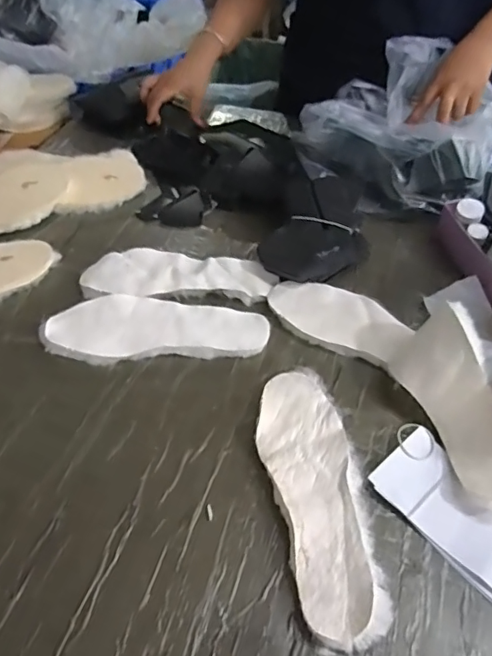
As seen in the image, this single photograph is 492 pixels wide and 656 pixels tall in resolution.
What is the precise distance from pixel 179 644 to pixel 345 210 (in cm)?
56.2

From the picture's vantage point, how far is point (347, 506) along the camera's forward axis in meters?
0.503

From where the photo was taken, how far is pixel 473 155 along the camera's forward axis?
76.7 centimetres

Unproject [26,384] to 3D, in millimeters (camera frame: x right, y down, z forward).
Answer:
(-258, 66, 617)

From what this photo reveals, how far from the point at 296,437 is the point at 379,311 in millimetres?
217

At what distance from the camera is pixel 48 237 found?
79.5 centimetres

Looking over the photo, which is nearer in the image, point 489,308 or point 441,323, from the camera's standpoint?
point 441,323

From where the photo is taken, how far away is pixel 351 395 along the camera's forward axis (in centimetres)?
61.5

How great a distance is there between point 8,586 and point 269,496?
0.819 feet

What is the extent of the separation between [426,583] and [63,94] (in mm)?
1055

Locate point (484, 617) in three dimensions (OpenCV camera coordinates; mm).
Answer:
(205, 249, 452)

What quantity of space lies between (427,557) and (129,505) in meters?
0.288

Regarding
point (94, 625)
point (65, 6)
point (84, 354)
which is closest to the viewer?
point (94, 625)

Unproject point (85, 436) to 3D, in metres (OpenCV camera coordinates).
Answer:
(-0.175, 0.118, 0.573)

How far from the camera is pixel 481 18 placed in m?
0.835

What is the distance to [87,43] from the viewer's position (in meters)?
1.114

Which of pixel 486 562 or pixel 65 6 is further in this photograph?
pixel 65 6

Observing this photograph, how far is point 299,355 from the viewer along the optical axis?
651 mm

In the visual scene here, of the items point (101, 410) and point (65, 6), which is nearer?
point (101, 410)

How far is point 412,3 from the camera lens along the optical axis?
78.3 centimetres

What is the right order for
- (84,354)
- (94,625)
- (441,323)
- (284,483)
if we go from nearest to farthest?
(94,625) → (284,483) → (441,323) → (84,354)

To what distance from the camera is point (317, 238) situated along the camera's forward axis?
0.728m
